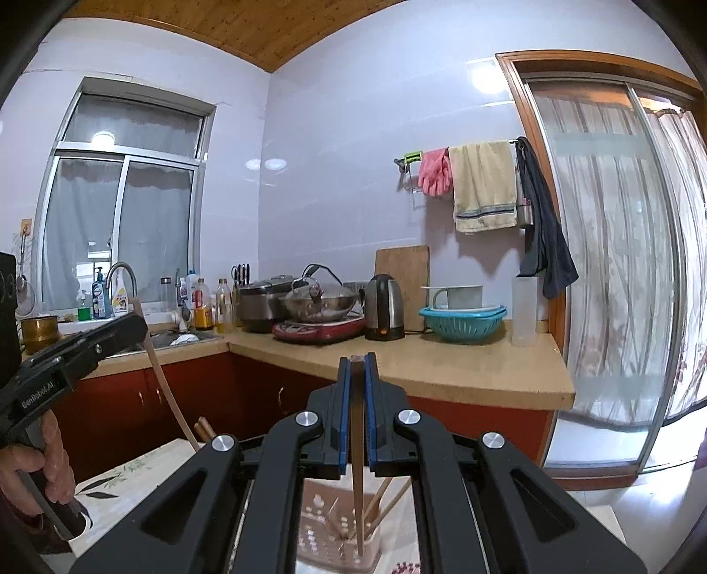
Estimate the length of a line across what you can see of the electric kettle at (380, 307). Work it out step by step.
True span ≈ 13.8 cm
Edge pixels: (363, 308), (403, 306)
Span in the image = √((403 − 363)² + (308 − 306)²) = 40 px
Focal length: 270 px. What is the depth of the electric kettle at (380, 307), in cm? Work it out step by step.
Distance from the camera = focal length × true span / span in the image = 270 × 13.8 / 40 = 93.2 cm
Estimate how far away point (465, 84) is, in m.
0.89
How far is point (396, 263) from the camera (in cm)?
114.4
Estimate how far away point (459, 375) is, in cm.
53.7
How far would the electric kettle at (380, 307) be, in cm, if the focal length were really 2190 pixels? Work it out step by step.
Distance from the camera = focal length × true span / span in the image = 2190 × 13.8 / 40 = 755.5 cm
